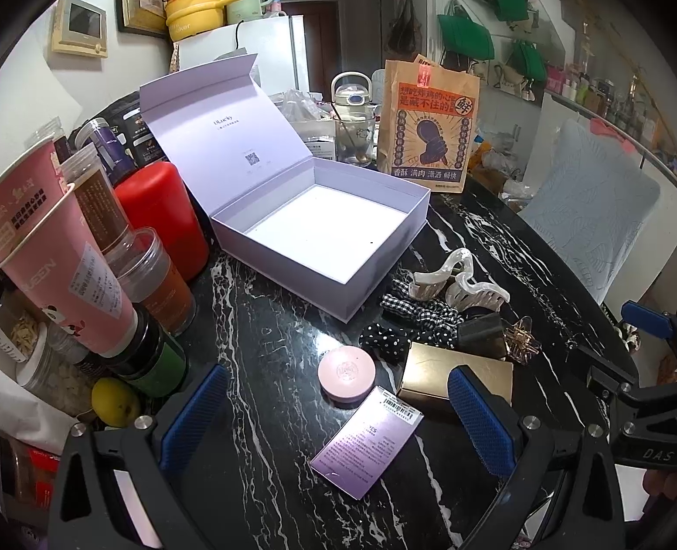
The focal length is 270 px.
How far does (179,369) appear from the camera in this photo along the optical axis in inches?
8.83

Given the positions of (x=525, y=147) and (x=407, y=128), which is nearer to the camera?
(x=407, y=128)

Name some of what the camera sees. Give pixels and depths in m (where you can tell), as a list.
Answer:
- pink round compact (346, 375): 0.217 m
- red canister (162, 219): 0.256 m
- purple flat carton (367, 435): 0.184 m
- black marble table (271, 341): 0.265 m
- open lilac gift box (328, 237): 0.371 m
- lemon (114, 400)

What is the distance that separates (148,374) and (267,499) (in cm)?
15.2

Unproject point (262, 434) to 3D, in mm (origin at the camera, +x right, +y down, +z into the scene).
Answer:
(-67, 140, 199)

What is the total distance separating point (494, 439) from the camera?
63 millimetres

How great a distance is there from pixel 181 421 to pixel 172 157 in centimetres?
36.8

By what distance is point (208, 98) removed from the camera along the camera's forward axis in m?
0.34

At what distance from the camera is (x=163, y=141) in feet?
0.96

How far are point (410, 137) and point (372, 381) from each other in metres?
0.37

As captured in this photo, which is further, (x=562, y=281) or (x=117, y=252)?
(x=562, y=281)

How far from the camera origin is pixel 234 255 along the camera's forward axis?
1.166 ft

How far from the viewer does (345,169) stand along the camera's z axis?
42.6cm

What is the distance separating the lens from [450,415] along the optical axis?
8.01 inches

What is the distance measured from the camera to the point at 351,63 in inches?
109.34

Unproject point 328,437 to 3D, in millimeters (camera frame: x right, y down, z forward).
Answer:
(-9, 138, 198)

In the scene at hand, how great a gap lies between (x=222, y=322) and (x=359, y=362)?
0.537 ft

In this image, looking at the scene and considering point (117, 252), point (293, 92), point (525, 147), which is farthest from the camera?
point (525, 147)
